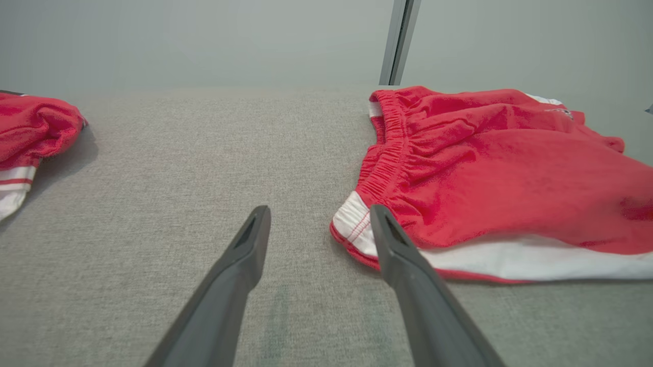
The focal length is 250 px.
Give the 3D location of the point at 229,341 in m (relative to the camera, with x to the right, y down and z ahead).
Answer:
(-0.026, 0.039, 0.066)

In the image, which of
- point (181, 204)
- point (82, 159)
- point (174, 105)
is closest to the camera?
point (181, 204)

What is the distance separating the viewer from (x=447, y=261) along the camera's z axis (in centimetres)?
15.2

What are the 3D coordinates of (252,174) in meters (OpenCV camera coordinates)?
(-0.060, -0.016, 0.203)

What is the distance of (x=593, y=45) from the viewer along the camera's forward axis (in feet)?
2.17

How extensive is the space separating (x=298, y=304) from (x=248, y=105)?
0.25 metres

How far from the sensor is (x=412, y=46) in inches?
25.06

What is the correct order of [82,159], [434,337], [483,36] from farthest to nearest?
[483,36] → [82,159] → [434,337]

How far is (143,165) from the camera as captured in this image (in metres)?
0.21

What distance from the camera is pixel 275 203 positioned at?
0.18m

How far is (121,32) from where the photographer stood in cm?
52.0

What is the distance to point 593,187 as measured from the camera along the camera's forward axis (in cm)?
16.0

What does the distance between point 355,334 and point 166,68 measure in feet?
2.32

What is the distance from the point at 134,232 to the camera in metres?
0.16

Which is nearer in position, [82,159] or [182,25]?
[82,159]

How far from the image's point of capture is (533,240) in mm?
162

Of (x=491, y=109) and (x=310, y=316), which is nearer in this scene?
(x=310, y=316)

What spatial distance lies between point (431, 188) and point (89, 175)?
0.892ft

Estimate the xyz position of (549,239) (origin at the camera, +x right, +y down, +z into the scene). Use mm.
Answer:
(149, 30, 162)

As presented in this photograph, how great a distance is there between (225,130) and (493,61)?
0.78 meters

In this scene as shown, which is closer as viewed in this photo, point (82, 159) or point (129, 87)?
point (82, 159)

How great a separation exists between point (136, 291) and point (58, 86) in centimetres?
76.2

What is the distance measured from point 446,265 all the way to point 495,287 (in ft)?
0.10
